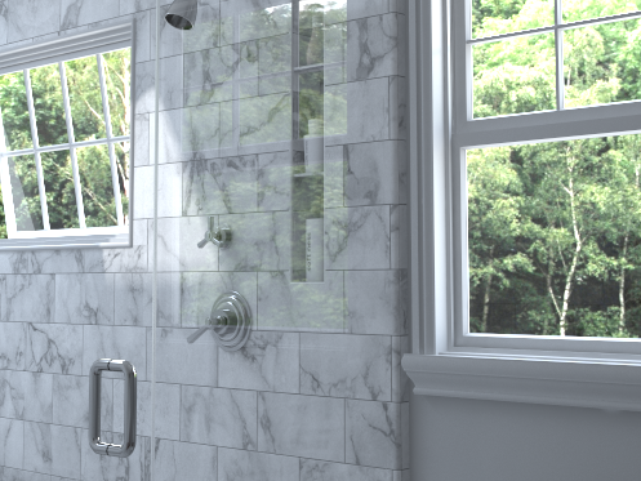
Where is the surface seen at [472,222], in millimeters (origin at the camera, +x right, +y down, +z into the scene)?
(2039, -241, 15237)

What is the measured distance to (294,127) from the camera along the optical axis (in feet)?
20.1

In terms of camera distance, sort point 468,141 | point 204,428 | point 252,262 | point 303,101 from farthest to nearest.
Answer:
point 303,101 → point 252,262 → point 204,428 → point 468,141

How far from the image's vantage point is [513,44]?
15617 mm

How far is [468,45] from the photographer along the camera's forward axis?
111 inches

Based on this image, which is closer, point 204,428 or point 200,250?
point 204,428

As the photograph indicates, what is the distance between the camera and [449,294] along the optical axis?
110 inches

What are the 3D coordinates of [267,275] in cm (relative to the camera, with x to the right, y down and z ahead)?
(-25, 17, 563)

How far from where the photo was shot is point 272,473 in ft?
17.0

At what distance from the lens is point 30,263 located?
18.9 ft

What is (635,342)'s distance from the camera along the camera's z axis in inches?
97.0

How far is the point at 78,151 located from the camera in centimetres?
617

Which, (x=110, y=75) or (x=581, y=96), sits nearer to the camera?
(x=110, y=75)

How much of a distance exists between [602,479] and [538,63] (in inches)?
532

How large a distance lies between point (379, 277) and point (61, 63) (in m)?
2.15

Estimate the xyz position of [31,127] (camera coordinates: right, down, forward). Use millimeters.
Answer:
(-1558, -618, 6280)

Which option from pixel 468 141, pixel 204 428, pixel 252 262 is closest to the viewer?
pixel 468 141

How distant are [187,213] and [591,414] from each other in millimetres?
3524

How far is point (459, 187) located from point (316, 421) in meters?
2.75

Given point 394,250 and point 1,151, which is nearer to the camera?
point 394,250

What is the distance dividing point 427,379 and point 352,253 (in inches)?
122

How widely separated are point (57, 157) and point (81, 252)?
0.73 metres

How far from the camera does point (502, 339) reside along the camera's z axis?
2706mm
